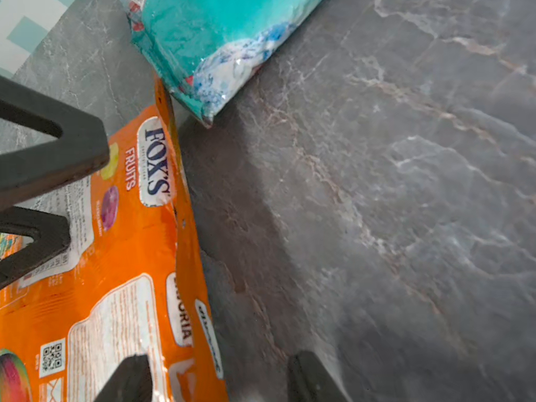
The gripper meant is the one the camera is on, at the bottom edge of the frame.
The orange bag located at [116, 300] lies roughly 5.4 cm from the fingertips.
